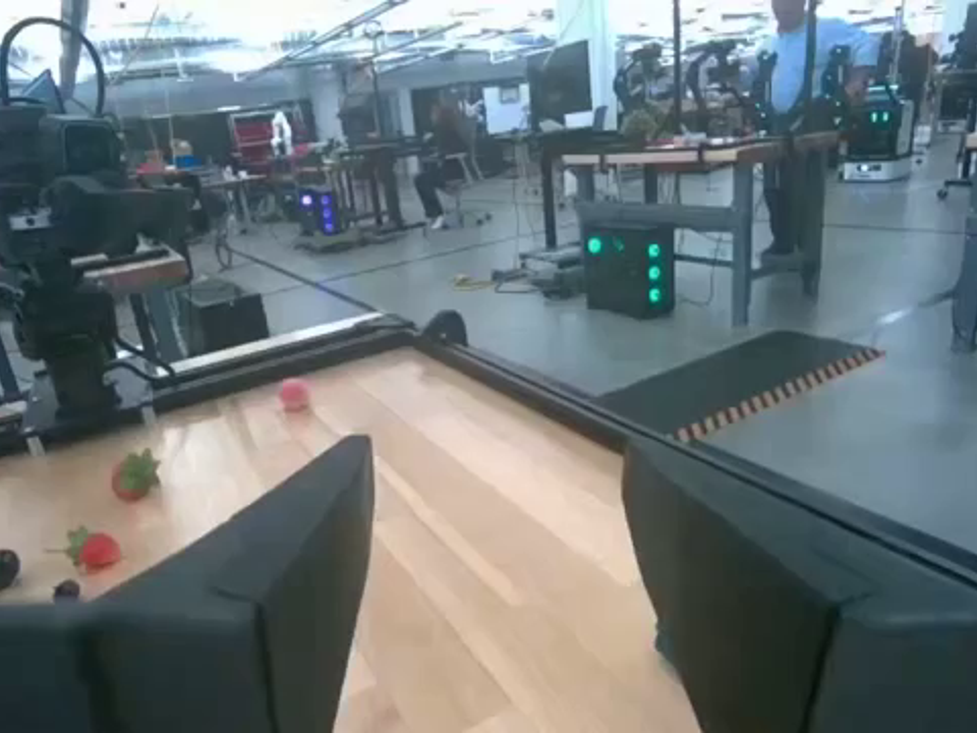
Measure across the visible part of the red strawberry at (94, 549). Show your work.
True span: about 3.4 cm
Opposite edges: (66, 549), (119, 549)
Span in the image = 119 - 66 = 53 px
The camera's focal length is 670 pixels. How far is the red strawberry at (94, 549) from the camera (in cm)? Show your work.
Distance from the camera = focal length * true span / span in the image = 670 * 3.4 / 53 = 43.0 cm
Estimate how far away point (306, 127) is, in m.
4.61
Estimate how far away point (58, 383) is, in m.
0.66
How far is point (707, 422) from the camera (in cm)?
240.6
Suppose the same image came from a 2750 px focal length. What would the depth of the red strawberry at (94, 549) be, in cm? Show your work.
Distance from the camera = focal length * true span / span in the image = 2750 * 3.4 / 53 = 176.4 cm
